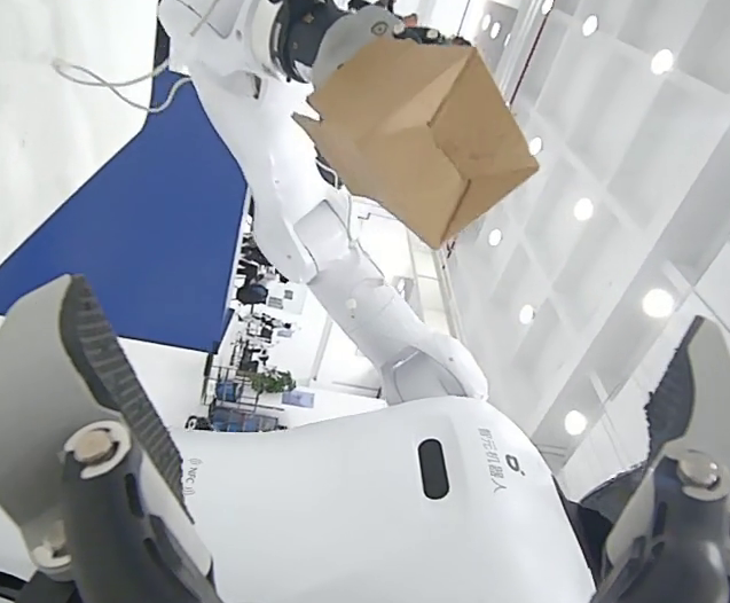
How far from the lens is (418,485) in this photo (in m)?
0.506

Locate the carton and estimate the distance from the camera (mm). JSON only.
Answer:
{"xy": [423, 140], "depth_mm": 283}

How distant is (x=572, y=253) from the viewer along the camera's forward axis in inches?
253.24

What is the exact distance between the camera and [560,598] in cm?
45.0

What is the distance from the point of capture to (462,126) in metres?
0.284

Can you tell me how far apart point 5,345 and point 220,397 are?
732.8cm

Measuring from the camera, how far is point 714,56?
500.1 centimetres

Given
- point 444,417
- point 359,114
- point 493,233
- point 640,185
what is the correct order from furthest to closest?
point 493,233 > point 640,185 > point 444,417 > point 359,114

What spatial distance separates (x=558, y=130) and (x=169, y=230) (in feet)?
22.806

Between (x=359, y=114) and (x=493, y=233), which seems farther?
(x=493, y=233)

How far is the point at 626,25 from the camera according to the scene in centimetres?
621.6

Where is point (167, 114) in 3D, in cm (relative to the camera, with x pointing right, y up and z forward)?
(-42.3, 40.3, 119.6)

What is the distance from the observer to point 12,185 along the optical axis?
476 millimetres

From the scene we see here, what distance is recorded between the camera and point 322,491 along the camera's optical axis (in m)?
0.512

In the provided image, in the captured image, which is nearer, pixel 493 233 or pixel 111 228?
pixel 111 228

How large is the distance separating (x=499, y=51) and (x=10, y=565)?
28.274 ft

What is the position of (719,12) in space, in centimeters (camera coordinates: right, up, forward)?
(346.1, 284.3, 500.0)

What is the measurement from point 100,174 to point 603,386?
5901mm
